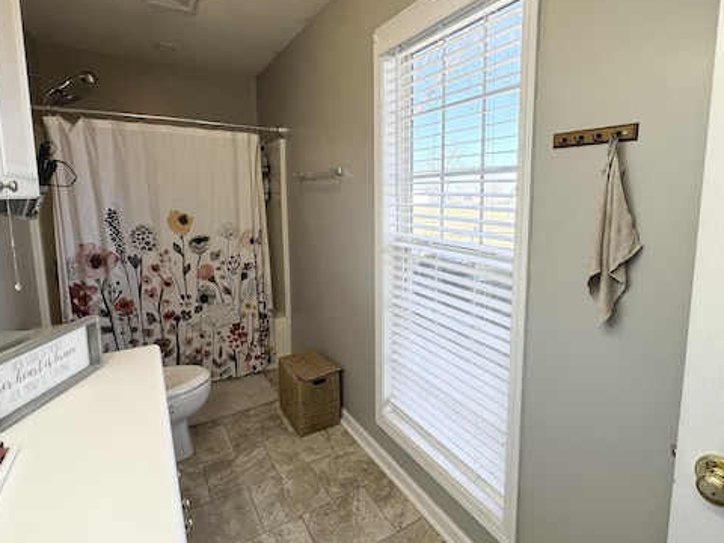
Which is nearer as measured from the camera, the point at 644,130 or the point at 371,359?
the point at 644,130

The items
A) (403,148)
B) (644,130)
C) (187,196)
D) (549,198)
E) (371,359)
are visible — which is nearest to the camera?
(644,130)

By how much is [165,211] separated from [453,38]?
2258 mm

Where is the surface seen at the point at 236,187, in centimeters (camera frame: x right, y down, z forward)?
(-91, -64, 294)

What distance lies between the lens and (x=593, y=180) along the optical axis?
90cm

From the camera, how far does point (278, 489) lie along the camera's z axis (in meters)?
1.96

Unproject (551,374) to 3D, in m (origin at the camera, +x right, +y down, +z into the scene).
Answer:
(0.56, 0.30, 1.09)

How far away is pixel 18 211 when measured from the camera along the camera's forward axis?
1.59m

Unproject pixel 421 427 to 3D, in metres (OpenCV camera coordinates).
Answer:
(0.28, 0.69, 1.76)

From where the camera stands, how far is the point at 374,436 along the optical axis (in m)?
2.10

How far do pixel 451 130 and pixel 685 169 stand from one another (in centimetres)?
81

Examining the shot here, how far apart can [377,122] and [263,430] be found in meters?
1.90

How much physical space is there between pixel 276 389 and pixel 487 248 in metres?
2.19

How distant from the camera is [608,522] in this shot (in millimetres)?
993

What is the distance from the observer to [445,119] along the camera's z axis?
4.63 feet

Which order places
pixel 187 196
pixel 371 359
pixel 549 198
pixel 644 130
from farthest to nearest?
pixel 187 196
pixel 371 359
pixel 549 198
pixel 644 130

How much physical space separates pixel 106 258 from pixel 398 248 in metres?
2.04

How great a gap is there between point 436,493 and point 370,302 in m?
0.89

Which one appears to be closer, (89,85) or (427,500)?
(427,500)

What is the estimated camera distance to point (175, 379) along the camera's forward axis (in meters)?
2.30

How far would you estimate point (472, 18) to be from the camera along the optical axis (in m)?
1.24

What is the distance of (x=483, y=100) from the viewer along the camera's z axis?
123 cm

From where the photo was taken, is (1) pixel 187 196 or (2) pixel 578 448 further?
(1) pixel 187 196
